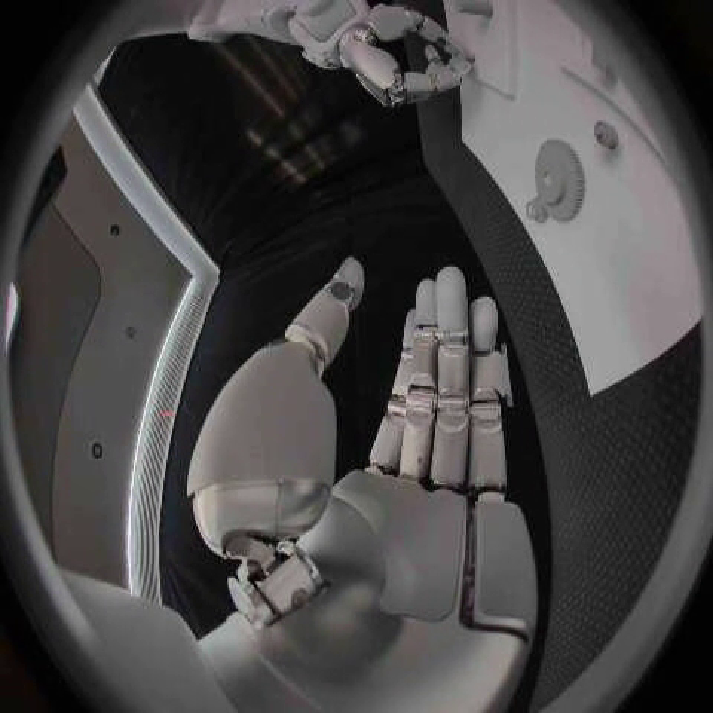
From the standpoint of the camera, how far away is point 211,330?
1345 mm

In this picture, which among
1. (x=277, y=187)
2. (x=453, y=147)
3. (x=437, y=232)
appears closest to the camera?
(x=453, y=147)

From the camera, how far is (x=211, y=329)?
1.349 meters

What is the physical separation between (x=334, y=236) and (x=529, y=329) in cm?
99.6

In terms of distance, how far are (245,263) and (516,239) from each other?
1689 millimetres

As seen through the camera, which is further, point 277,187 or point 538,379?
point 277,187

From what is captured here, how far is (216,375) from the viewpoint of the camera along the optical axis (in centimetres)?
113.7

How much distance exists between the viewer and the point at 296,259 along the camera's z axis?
1.099 metres

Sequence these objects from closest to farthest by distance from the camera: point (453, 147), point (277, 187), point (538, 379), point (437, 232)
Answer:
point (538, 379), point (453, 147), point (437, 232), point (277, 187)

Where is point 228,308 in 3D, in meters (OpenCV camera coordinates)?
(-0.985, -0.297, 1.313)

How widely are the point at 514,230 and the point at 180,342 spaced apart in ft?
6.616

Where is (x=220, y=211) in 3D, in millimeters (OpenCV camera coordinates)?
(-1045, -878, 1159)

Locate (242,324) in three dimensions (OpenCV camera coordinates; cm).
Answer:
(-73.6, -16.8, 114.8)

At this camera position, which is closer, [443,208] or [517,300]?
[517,300]

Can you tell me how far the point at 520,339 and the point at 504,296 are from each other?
7.6cm

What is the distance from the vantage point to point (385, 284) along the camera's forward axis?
0.758 m

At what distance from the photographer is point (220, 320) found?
4.311 feet

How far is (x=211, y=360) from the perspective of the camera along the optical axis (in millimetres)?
1216

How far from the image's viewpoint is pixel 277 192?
43.41 inches

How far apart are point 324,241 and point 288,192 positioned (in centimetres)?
44.5

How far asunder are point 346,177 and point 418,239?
2.008 ft

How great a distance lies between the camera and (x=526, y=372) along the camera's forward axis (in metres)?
0.268
